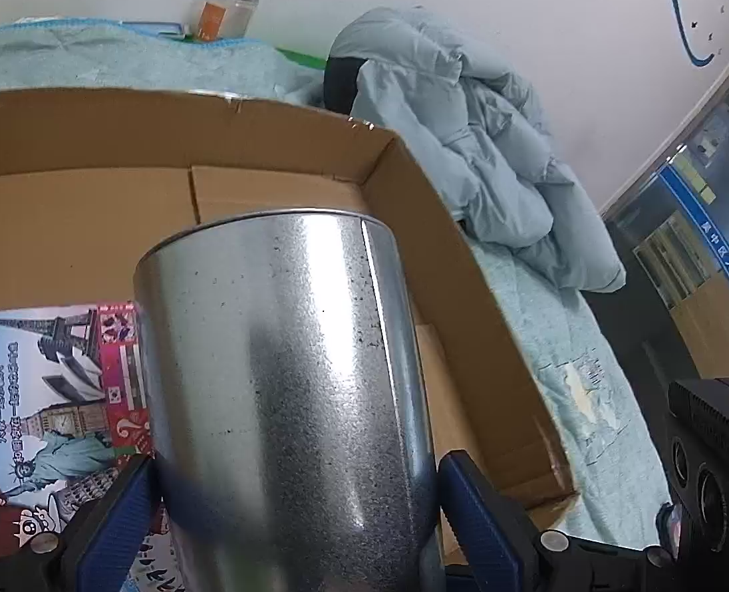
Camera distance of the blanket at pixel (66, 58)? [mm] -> 364
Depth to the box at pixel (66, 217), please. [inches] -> 9.0
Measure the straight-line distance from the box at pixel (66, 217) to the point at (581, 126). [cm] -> 170.5
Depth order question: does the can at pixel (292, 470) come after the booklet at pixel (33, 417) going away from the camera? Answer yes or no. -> no
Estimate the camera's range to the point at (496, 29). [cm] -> 87.0
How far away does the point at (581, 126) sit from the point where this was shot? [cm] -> 137.7
